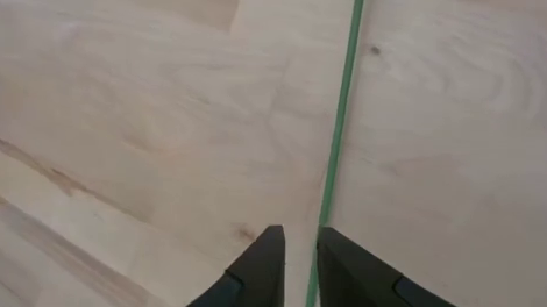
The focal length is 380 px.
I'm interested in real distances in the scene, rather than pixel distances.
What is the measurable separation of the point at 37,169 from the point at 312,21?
249 mm

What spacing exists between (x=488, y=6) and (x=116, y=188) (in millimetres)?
257

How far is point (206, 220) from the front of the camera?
24.6 cm

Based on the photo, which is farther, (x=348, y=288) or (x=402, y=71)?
(x=402, y=71)

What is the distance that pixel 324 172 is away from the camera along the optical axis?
21.8 centimetres

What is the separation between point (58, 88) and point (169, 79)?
0.351 ft

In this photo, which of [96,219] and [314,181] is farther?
[96,219]

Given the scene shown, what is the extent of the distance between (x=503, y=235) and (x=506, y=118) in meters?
0.058

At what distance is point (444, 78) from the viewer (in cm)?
19.7

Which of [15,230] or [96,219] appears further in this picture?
[15,230]

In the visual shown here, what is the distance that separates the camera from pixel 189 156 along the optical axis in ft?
0.826

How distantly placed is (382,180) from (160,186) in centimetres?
14.9

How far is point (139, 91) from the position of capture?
0.880 feet

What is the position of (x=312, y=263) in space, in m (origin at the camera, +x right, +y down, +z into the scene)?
(0.023, 0.065, 0.219)

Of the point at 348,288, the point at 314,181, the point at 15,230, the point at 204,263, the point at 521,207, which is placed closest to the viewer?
the point at 348,288

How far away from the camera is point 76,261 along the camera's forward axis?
288mm

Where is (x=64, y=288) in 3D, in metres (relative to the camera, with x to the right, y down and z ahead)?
(-0.169, 0.109, 0.292)

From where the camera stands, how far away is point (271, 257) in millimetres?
81

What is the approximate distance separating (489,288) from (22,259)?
1.138 ft

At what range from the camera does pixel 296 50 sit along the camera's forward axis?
226 mm

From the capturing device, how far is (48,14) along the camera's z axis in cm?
30.3

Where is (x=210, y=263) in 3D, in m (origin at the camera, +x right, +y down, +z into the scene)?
(-0.042, 0.073, 0.244)

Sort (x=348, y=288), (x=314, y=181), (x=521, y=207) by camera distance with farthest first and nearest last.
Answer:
1. (x=314, y=181)
2. (x=521, y=207)
3. (x=348, y=288)
